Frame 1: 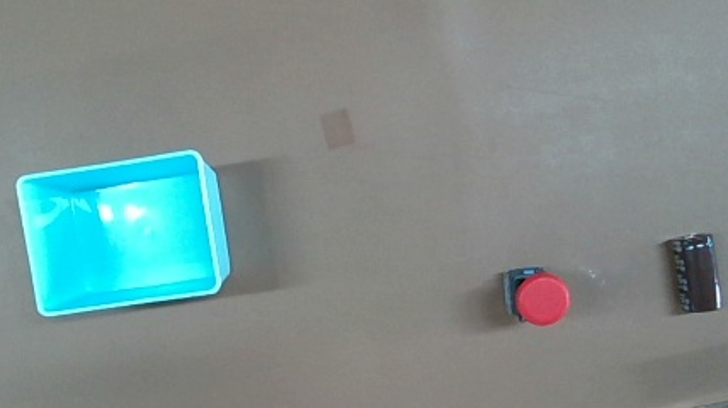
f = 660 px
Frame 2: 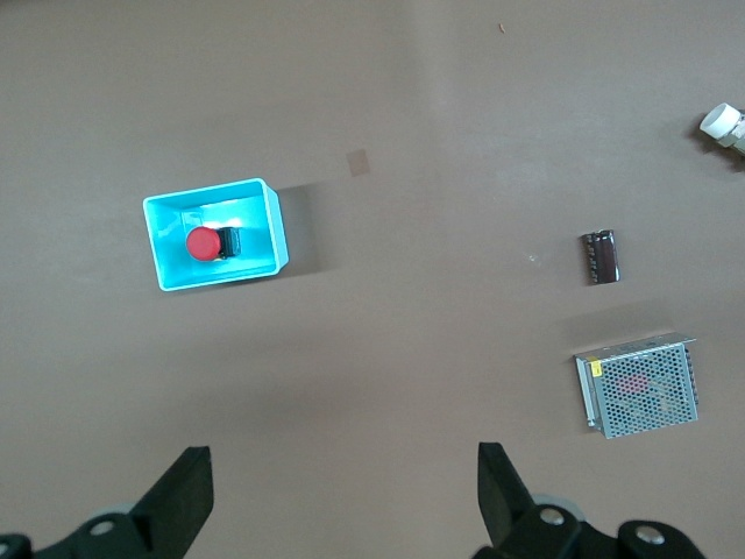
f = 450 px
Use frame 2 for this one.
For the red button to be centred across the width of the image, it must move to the right.
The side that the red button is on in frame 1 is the right.
